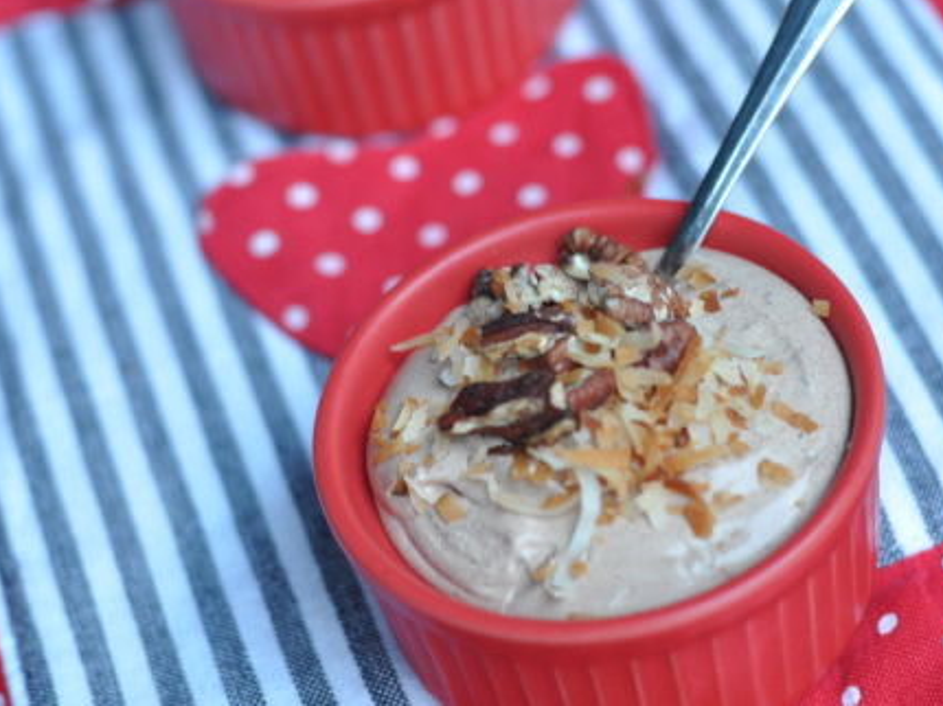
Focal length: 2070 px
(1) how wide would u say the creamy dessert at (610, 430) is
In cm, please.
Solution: About 7.4 cm
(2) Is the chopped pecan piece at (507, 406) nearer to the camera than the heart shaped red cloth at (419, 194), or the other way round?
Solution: The chopped pecan piece
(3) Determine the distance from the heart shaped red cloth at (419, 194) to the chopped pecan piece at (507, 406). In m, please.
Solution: About 0.114 m
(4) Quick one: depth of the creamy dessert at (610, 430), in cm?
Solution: About 30.8 cm
